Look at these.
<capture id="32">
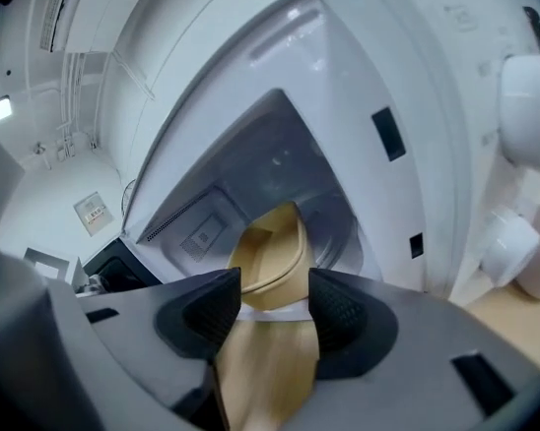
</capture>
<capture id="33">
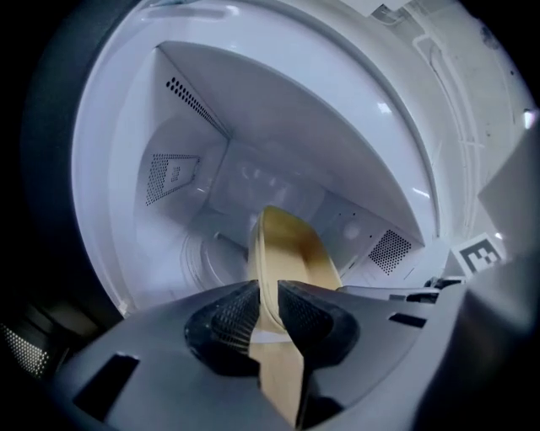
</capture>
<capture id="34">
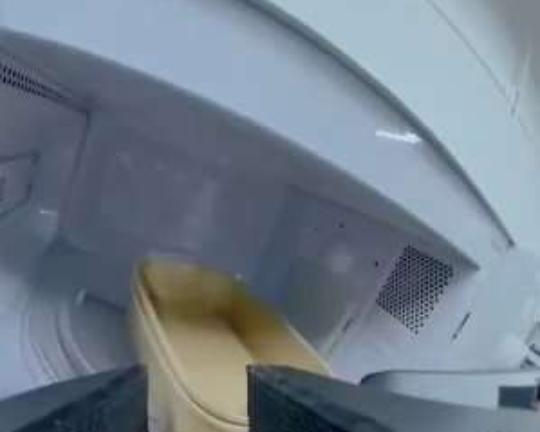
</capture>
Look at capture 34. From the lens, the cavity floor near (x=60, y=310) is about 6.9 inches away.
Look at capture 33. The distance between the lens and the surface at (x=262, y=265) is 4.5 inches.
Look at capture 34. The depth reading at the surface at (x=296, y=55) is 3.0 inches.
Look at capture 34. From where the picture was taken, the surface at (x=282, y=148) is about 3.7 inches away.
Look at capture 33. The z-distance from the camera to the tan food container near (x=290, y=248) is 7.9 inches.
